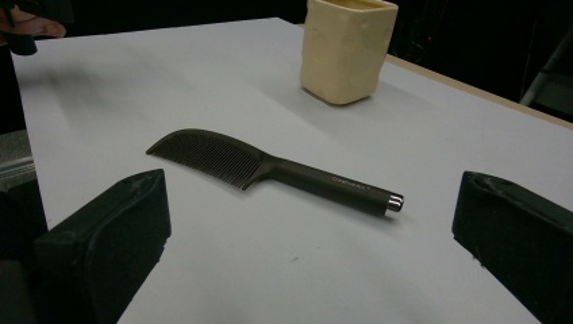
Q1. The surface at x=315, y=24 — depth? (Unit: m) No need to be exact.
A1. 0.32 m

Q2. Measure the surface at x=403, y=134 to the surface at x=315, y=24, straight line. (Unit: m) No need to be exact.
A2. 0.15 m

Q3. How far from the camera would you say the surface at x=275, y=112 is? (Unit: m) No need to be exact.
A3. 0.34 m

